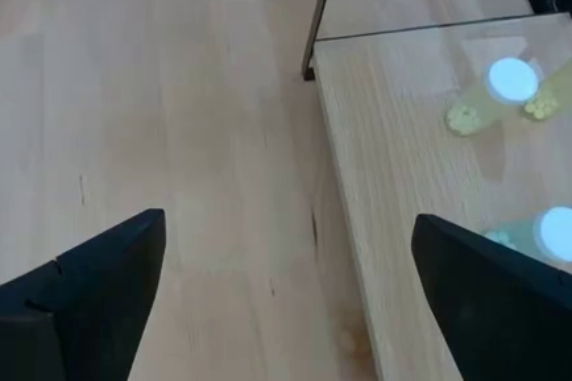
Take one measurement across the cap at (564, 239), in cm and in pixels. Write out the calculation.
Actual size ≈ 2.6 cm
Edge pixels: (564, 207), (564, 261)
Size in pixels = 261 - 207 = 54 px
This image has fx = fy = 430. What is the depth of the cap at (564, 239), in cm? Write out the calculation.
Depth = focal length × actual size / size in pixels = 430 × 2.6 / 54 = 20.7 cm
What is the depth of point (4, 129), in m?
0.329
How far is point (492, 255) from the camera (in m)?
0.079
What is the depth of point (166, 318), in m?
0.291
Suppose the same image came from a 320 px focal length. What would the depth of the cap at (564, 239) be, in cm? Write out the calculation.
Depth = focal length × actual size / size in pixels = 320 × 2.6 / 54 = 15.4 cm
